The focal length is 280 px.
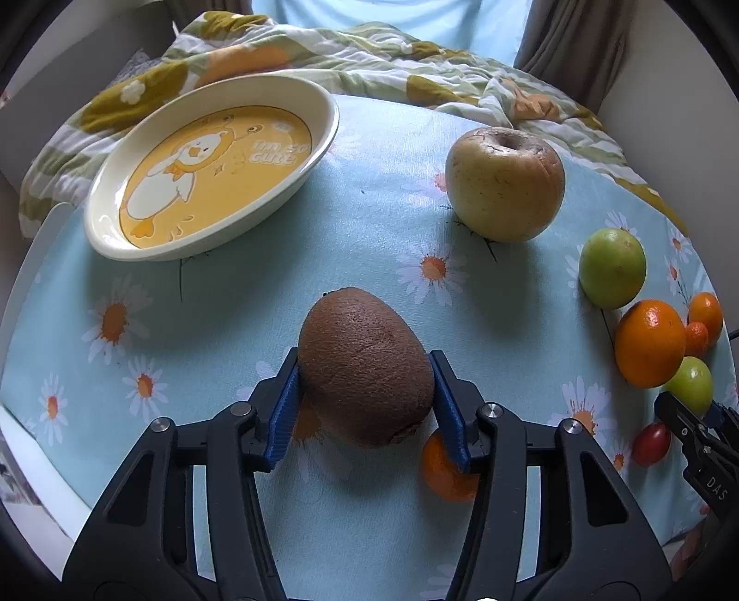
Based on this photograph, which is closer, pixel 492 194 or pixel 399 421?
pixel 399 421

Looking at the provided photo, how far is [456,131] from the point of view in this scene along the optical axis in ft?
0.765

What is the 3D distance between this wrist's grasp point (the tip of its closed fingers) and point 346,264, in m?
0.056

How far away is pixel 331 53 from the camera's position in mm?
656

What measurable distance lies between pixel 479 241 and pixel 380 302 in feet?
0.309

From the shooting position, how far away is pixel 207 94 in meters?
0.201

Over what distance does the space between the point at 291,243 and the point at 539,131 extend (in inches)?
32.77

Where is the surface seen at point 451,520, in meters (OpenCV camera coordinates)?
(0.040, 0.115, 0.099)

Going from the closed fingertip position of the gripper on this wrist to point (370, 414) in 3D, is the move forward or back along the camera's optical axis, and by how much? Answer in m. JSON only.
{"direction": "back", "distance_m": 0.040}

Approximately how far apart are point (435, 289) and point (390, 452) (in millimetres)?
90

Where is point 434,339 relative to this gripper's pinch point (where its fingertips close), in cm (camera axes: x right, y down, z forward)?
(3.4, -0.7, 1.3)

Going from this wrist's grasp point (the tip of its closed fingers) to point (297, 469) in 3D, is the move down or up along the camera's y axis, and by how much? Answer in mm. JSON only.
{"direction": "down", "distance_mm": 51}

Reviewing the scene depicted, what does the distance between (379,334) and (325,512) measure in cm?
9.1

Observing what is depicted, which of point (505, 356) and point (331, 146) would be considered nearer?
point (505, 356)

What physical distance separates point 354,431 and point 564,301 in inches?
6.19

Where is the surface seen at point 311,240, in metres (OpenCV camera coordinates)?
(-0.034, -0.026, 0.166)

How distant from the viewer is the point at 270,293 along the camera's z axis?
149 mm

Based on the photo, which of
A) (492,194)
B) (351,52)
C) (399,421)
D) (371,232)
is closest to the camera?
(399,421)

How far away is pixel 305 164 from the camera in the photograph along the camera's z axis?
143mm

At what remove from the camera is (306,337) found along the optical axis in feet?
0.359

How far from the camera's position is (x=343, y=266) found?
0.158m

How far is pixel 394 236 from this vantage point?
17.0cm

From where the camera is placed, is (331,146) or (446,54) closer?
(331,146)

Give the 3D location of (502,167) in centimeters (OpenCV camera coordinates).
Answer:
(6.9, -6.1, 12.6)

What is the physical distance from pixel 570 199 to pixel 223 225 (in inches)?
10.83

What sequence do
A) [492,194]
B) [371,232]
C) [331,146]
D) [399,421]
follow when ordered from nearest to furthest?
[399,421]
[492,194]
[371,232]
[331,146]

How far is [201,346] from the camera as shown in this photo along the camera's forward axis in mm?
132
